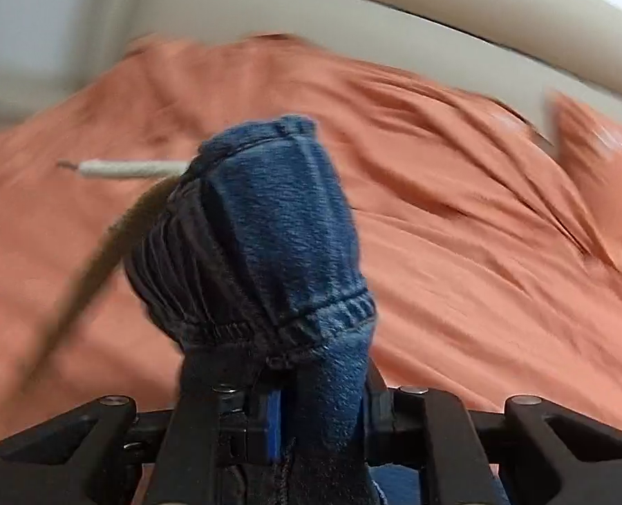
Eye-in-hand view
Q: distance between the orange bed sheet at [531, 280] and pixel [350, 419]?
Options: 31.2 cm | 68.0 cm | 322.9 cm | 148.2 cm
68.0 cm

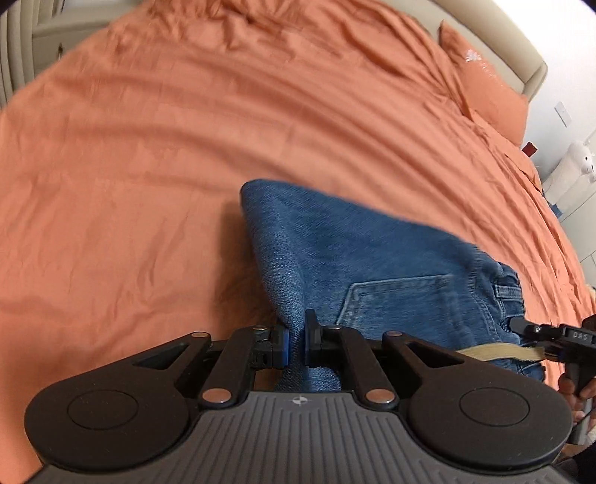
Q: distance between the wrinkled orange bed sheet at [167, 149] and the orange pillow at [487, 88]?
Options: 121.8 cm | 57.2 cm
121.8 cm

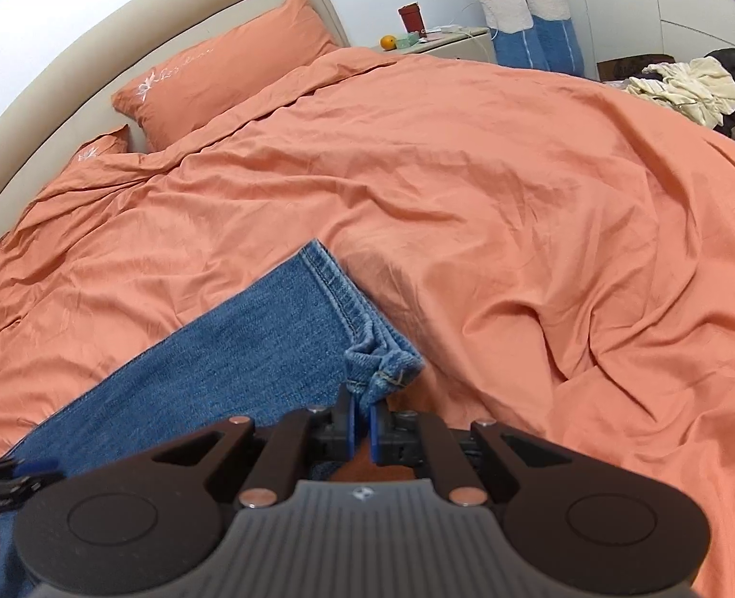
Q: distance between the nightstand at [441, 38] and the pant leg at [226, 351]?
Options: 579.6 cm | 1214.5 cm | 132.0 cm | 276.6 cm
132.0 cm

